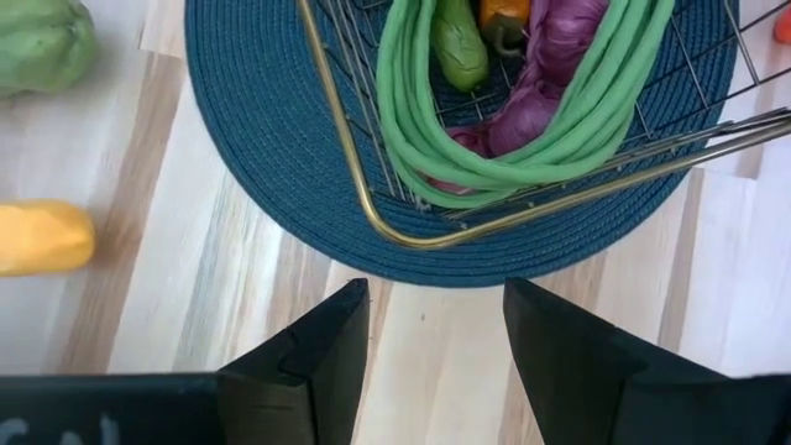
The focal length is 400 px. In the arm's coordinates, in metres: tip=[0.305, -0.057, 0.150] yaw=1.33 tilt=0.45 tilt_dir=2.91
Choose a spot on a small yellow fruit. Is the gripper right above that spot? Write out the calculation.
Small yellow fruit: pixel (47, 239)
Going straight down, the gripper lands at: (416, 278)
Gap right in the image: about -0.220 m
Gap up in the image: about 0.023 m
Image right, in the arm's axes = (cos(yaw), sin(yaw)) = (cos(1.33), sin(1.33)) = (0.238, 0.971)
Image up, in the arm's axes = (-sin(yaw), cos(yaw)) = (-0.971, 0.238)
Move = gap right * image right + gap up * image up = -0.220 * (0.238, 0.971) + 0.023 * (-0.971, 0.238) = (-0.075, -0.208) m
Target = tip + move = (0.305, -0.057) + (-0.075, -0.208) = (0.230, -0.265) m
Length of the move = sqrt((-0.075)^2 + (-0.208)^2) = 0.221 m
Lined up (within 0.02 m)? 0.221 >= 0.02, so no
